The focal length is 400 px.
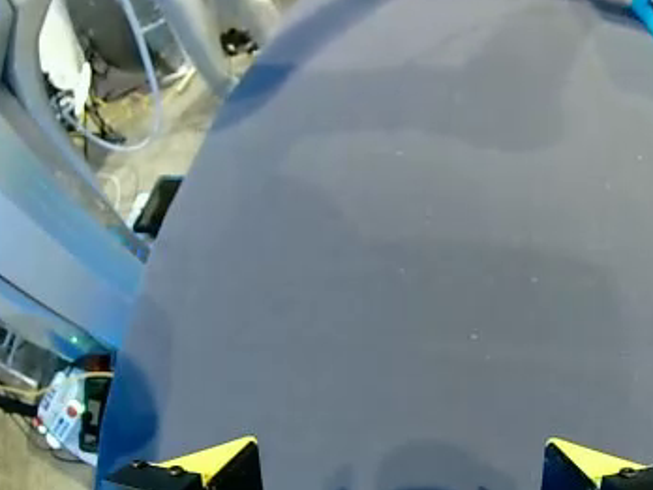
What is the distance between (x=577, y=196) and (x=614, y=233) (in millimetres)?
49

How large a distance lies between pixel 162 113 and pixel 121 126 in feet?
1.274

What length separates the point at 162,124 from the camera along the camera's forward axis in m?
2.011

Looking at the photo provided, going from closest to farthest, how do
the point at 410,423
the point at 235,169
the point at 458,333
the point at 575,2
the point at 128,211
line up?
the point at 410,423, the point at 458,333, the point at 235,169, the point at 575,2, the point at 128,211

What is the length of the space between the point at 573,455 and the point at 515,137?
13.50 inches

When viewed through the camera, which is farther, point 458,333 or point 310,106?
point 310,106

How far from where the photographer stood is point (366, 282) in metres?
0.302

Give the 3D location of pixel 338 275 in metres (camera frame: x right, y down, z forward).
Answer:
(0.010, 0.024, 0.312)

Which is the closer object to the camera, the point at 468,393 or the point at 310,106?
the point at 468,393

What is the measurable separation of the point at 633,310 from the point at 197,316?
357 mm

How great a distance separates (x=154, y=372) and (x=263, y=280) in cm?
12.6

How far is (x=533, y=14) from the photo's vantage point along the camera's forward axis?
0.497m

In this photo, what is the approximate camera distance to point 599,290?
248 millimetres

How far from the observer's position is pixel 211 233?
37.3 centimetres

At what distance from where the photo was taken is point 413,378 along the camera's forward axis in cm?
25.3

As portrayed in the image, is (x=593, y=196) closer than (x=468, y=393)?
No

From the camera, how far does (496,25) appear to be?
0.485m

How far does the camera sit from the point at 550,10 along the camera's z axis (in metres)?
0.501

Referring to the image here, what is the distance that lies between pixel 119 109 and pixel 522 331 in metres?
2.832

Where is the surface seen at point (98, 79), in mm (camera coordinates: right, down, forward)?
(-1809, -1315, 2509)

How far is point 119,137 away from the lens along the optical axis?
2102mm

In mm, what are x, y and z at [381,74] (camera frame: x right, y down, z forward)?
(59, -212, 454)

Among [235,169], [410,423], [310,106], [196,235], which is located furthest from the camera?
[310,106]
